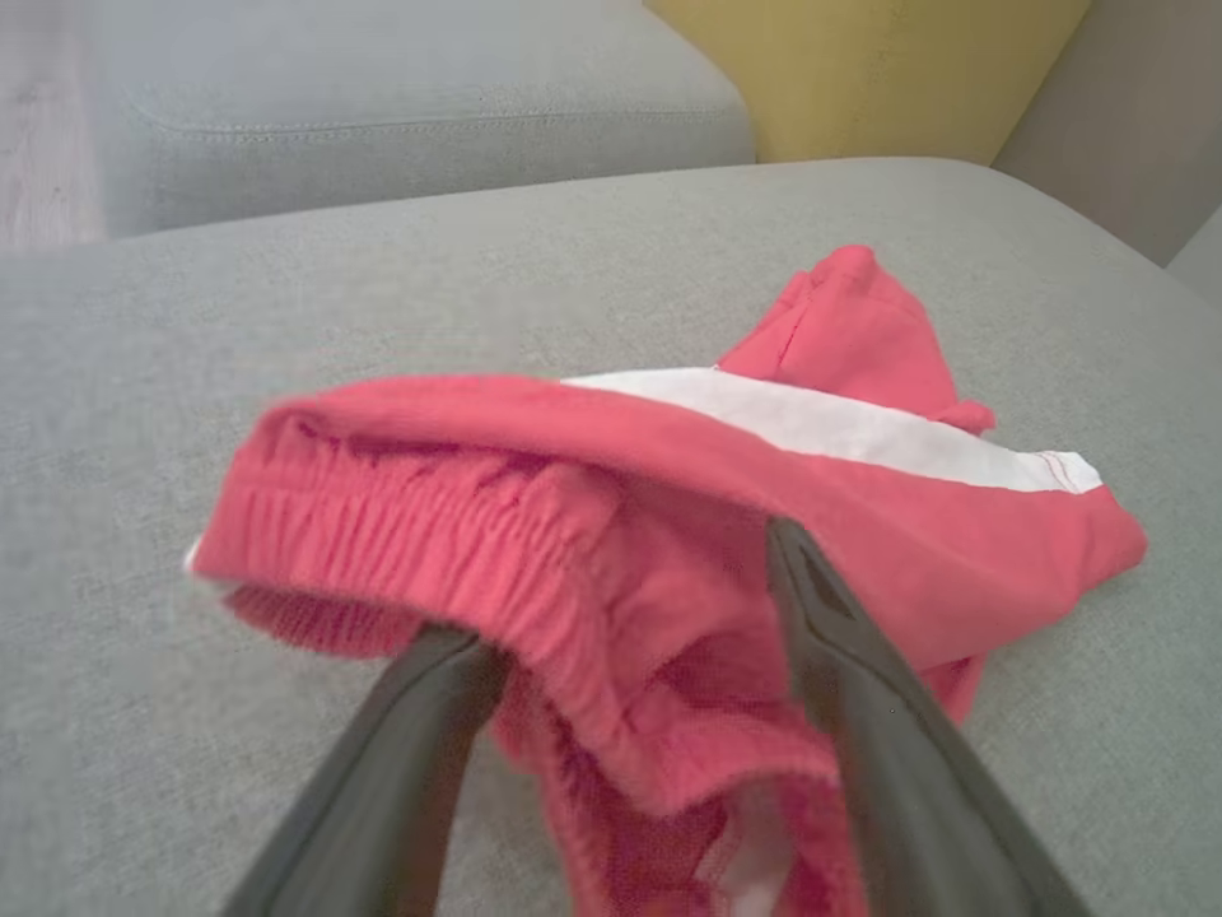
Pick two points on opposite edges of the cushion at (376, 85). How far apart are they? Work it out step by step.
Physical size ≈ 54.2 cm
Opposite edges: (92, 119), (694, 49)
Size in pixels = √((694 − 92)² + (119 − 49)²) = 606 px
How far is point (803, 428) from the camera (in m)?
0.188
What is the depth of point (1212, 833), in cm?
19.4
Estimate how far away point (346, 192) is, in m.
0.449
